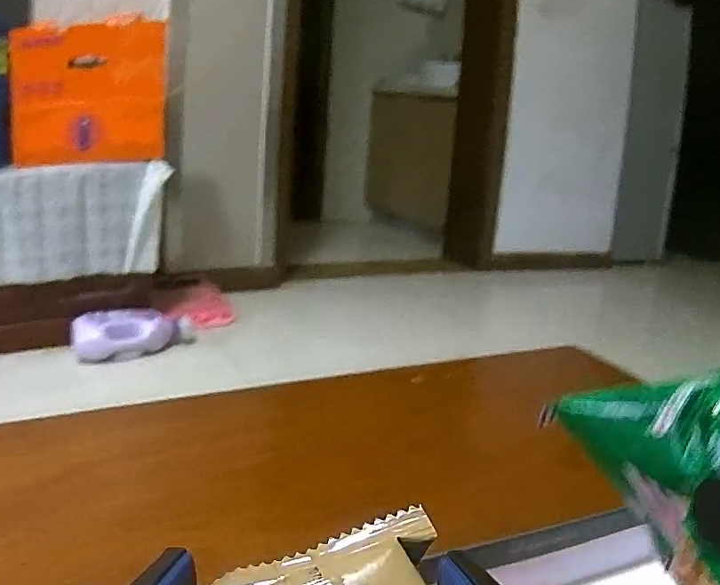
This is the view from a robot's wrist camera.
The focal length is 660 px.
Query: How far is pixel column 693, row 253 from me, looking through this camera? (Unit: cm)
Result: About 409.7 centimeters.
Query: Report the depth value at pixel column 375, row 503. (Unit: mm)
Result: About 372 millimeters.
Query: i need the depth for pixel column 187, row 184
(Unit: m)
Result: About 2.192 meters.
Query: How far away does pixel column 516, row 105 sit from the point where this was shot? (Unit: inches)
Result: About 108.8 inches.
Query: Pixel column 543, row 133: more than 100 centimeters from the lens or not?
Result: Yes.
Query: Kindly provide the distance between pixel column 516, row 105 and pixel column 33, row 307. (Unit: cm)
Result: About 208.1 centimeters.
